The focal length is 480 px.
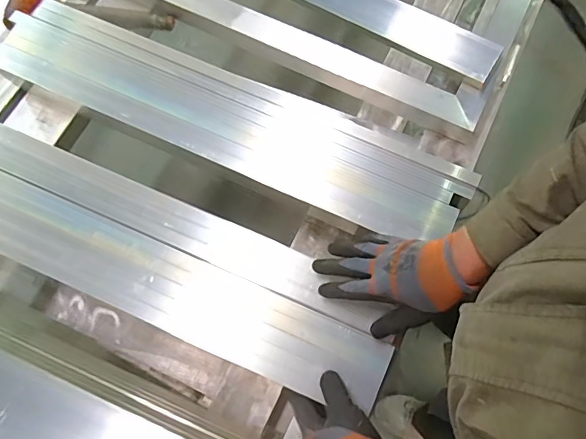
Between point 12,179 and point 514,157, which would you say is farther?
point 514,157

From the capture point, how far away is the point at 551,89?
5.368ft

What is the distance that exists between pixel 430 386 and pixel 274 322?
3.018ft

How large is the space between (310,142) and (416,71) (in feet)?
1.28

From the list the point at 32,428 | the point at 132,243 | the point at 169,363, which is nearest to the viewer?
the point at 32,428

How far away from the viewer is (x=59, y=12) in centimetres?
82.9

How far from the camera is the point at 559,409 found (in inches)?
11.06

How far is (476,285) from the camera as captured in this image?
522 mm

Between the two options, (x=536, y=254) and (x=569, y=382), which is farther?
(x=536, y=254)

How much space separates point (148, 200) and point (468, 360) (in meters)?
0.50

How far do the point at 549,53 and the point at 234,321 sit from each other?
159.2 cm

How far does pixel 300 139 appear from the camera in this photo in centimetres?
71.8

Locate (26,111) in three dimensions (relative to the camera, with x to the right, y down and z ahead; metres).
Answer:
(-0.444, -0.186, 0.869)

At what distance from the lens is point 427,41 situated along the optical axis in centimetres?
74.7

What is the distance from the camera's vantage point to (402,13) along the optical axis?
2.536 ft

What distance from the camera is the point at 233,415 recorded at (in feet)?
2.71

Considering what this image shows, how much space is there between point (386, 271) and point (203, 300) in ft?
0.84

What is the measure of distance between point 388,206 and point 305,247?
0.833ft

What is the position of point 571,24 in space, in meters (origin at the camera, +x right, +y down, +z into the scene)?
(1.038, -0.727, 1.602)

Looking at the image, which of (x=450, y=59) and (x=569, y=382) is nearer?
(x=569, y=382)

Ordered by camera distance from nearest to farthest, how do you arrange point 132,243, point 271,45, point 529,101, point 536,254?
point 536,254 → point 132,243 → point 271,45 → point 529,101

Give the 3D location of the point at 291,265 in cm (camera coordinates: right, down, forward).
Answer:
(0.2, 6.2, 66.6)

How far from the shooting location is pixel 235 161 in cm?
72.0
